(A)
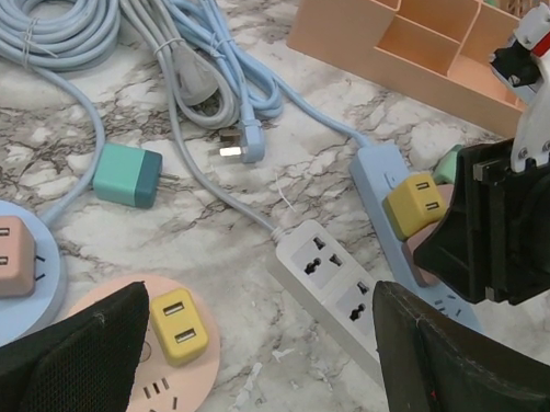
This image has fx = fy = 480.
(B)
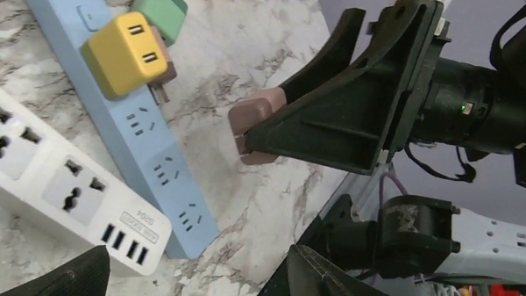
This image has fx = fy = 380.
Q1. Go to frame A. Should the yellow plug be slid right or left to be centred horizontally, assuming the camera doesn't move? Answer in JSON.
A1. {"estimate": "right"}

